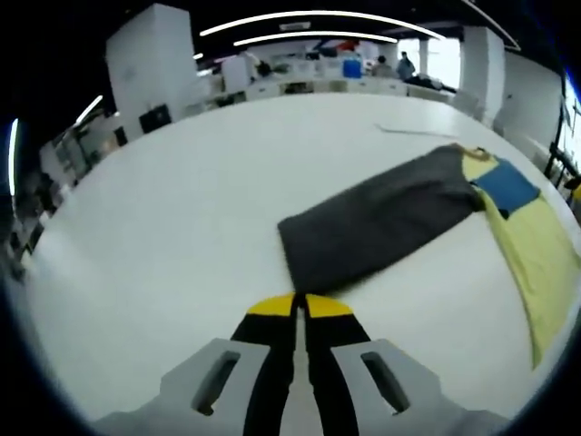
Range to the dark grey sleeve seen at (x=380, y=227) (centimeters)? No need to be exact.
17 cm
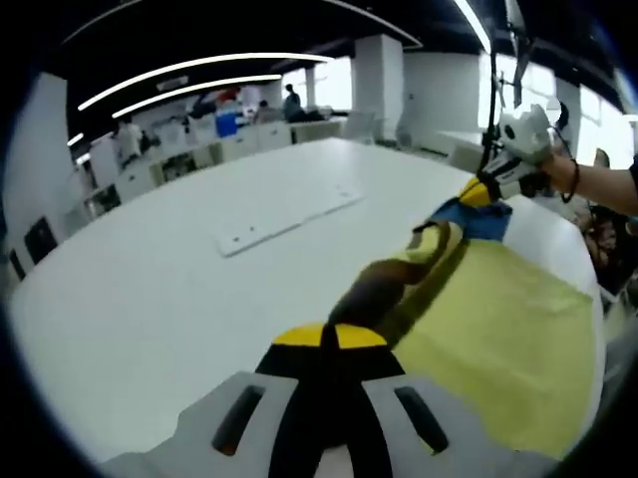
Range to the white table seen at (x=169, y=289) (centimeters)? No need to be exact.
22 cm
